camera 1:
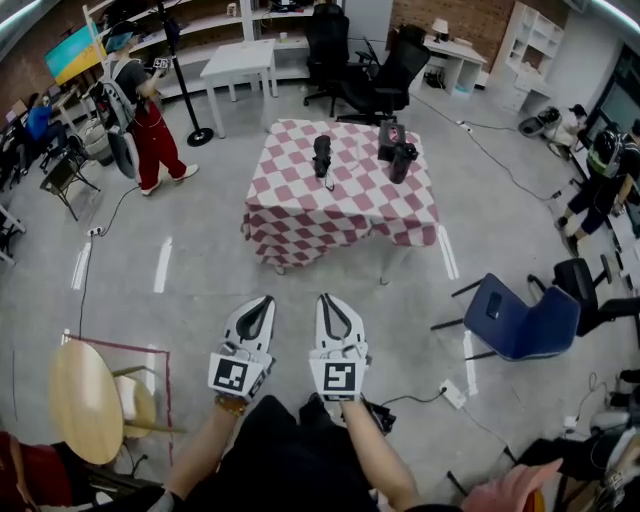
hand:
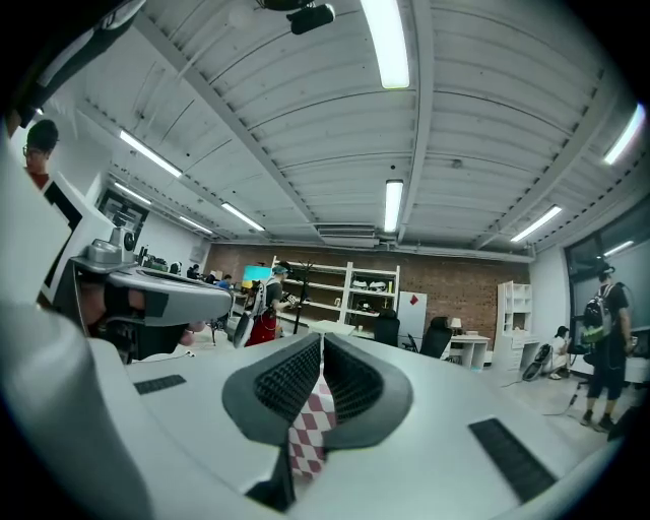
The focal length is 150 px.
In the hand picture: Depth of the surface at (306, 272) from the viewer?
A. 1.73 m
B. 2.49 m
B
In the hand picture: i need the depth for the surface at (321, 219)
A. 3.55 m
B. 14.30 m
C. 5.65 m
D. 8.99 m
A
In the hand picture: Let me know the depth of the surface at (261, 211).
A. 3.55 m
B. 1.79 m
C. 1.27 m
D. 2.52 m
A
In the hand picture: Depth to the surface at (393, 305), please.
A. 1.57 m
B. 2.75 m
B
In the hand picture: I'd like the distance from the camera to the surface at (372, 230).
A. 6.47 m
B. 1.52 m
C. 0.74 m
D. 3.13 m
D
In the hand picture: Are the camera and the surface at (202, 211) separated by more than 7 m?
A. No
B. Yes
A
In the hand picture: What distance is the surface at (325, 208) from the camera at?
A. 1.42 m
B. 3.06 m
B
